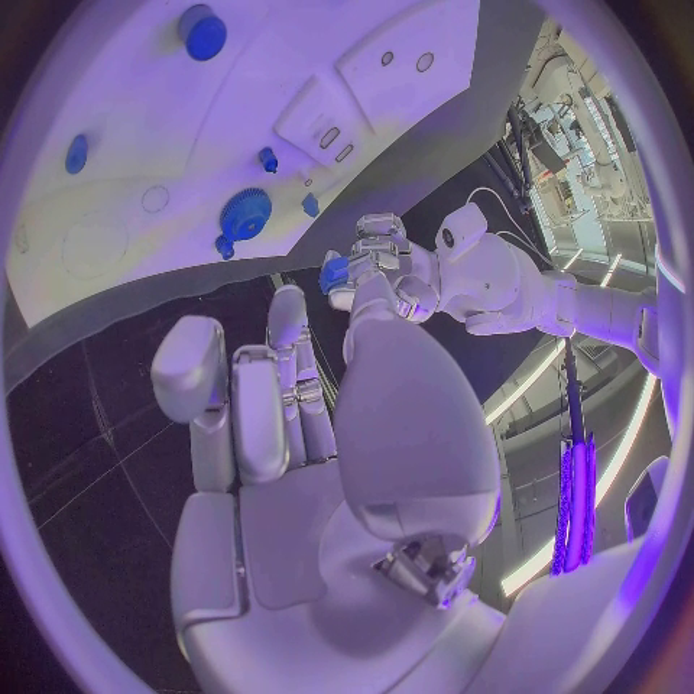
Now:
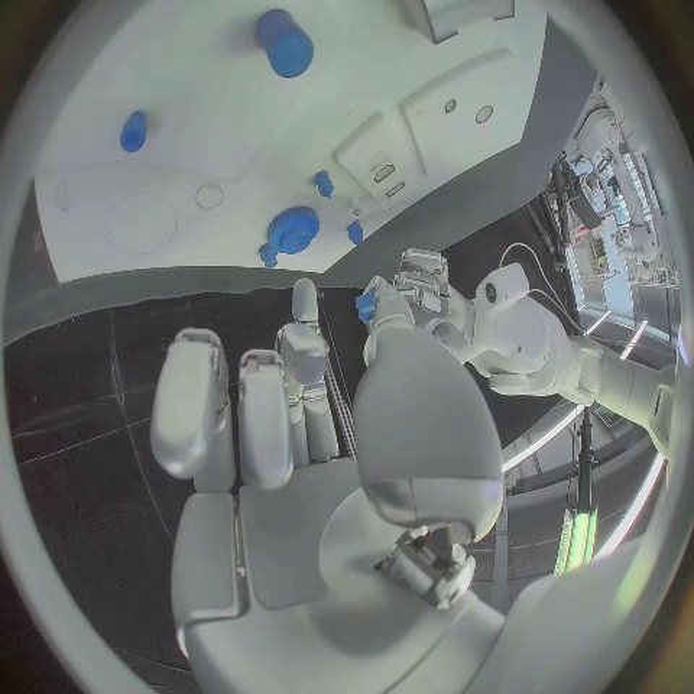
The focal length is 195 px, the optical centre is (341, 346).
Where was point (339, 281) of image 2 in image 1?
[304, 261]
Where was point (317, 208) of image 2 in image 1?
[266, 187]
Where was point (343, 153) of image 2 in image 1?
[283, 125]
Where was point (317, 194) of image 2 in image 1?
[263, 172]
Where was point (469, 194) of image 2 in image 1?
[423, 148]
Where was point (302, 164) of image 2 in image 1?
[243, 144]
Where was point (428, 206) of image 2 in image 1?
[383, 166]
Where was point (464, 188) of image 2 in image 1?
[418, 143]
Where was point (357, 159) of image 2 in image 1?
[299, 128]
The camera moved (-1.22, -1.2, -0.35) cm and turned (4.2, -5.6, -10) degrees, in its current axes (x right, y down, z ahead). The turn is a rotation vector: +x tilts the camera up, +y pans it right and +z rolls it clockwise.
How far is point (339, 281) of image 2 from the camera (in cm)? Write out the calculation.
Same point in image 1: (304, 261)
Lens distortion: too large to triangulate
Depth: about 46.9 cm
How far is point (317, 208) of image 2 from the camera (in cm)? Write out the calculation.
Same point in image 1: (266, 187)
Lens distortion: too large to triangulate
Depth: about 19.7 cm
